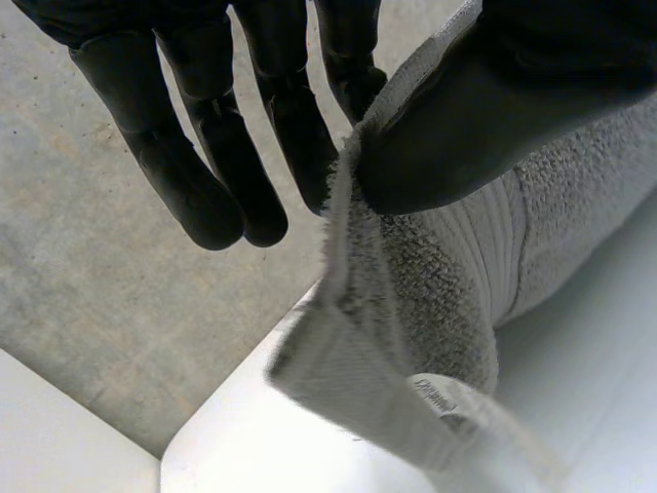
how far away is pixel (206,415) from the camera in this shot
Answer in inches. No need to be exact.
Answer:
Estimated at 25 inches.
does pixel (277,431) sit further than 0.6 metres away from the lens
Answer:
Nope
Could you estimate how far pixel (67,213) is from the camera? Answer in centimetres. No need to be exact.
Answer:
Maybe 59 centimetres.
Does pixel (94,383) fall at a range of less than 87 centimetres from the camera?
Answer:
Yep
